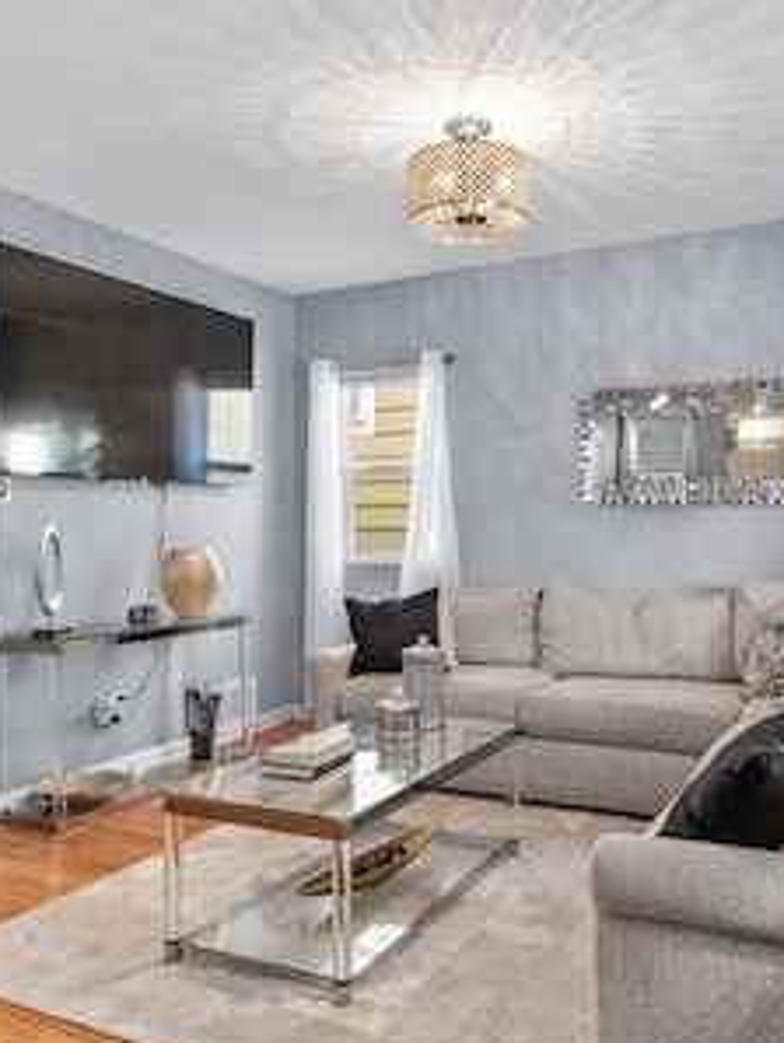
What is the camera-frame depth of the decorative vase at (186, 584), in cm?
444.1
